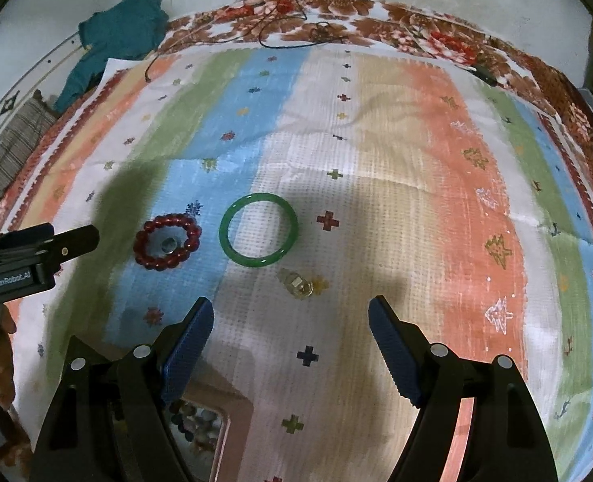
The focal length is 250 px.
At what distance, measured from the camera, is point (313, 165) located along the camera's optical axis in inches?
10.04

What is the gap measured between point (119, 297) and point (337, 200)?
0.795 feet

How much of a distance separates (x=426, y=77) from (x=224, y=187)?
43.4cm

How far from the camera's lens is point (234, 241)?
0.734ft

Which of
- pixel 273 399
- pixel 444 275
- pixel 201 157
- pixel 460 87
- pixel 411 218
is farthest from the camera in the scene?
pixel 460 87

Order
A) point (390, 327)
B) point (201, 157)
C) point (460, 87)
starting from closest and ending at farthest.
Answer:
point (390, 327), point (201, 157), point (460, 87)

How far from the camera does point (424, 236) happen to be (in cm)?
21.4

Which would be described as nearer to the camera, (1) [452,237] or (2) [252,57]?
(1) [452,237]

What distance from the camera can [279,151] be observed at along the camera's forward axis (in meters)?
0.268

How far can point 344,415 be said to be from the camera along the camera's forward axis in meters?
0.150

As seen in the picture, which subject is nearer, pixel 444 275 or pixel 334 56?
pixel 444 275

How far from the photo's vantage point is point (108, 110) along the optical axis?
0.388 meters

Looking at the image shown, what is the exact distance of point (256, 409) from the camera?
15.7 centimetres

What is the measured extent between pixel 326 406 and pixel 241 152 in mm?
270

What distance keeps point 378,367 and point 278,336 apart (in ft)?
0.272

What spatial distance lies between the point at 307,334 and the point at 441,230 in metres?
0.161

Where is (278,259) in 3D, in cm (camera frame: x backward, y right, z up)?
(-21.3, -1.5, -1.6)

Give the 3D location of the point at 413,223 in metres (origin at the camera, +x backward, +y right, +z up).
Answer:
(-0.219, 0.112, 0.016)

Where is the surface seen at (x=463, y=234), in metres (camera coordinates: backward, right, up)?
(-0.212, 0.170, 0.006)

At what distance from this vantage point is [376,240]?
0.703 feet

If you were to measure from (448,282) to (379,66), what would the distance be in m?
0.415

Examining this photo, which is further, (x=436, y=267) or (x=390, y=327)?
(x=436, y=267)

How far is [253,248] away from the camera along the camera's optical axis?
8.64 inches
